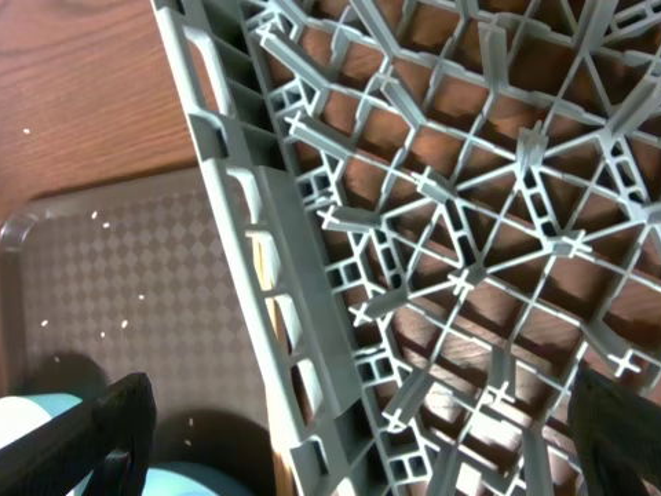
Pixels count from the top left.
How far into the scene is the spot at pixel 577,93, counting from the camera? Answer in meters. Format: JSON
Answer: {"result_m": 0.252}
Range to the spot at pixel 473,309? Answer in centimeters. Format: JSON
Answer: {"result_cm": 28.3}
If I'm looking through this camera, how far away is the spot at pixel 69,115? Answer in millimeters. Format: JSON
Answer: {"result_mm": 429}
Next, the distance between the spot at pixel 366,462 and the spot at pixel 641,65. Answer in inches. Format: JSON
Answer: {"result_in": 11.4}
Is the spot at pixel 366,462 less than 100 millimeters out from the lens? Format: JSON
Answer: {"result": false}
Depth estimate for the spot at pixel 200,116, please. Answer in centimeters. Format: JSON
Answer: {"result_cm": 25.5}
